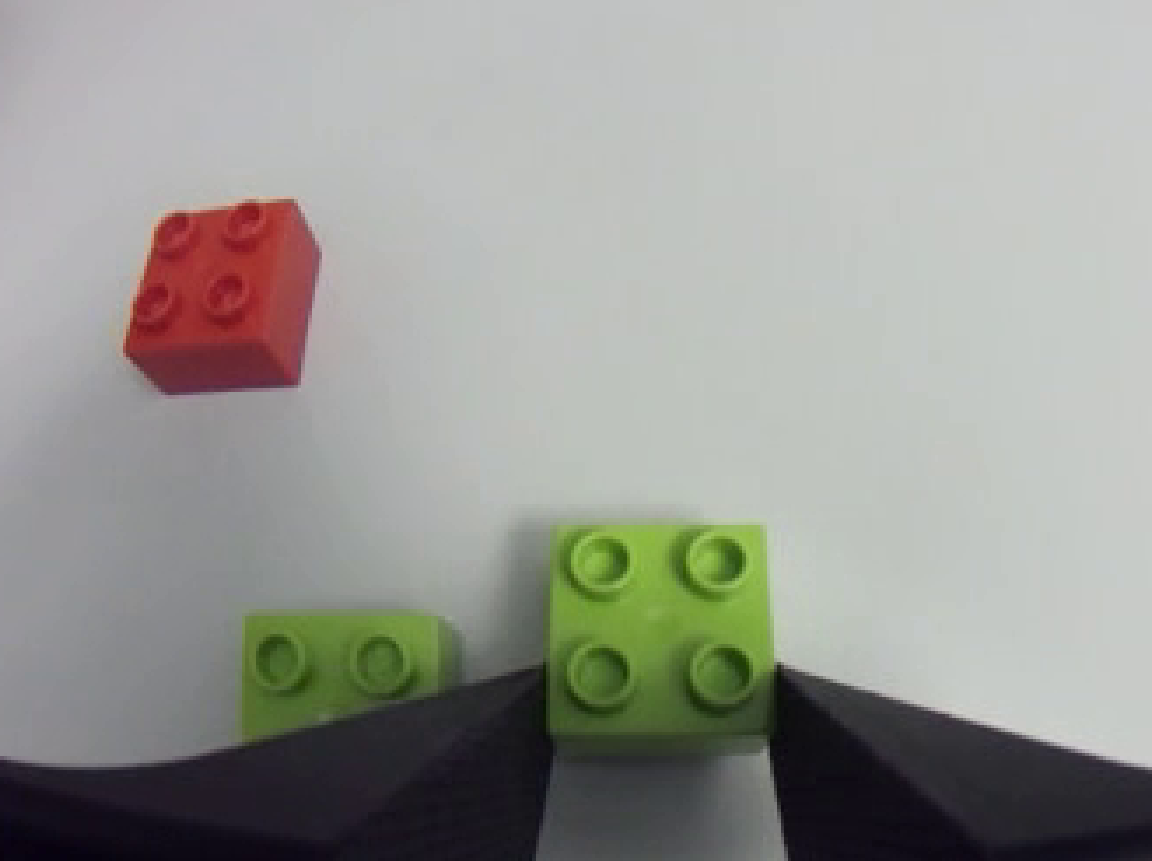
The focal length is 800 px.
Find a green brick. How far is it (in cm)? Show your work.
Pixel: (660, 607)
Endpoints: (660, 526), (660, 750)
Apparent span = 750 - 526 = 224 px
Physical span ≈ 3.2 cm
Distance from the camera = focal length * physical span / apparent span = 800 * 3.2 / 224 = 11.4 cm
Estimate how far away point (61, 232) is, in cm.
14.7
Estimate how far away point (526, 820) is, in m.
0.096
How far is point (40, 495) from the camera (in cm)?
12.6
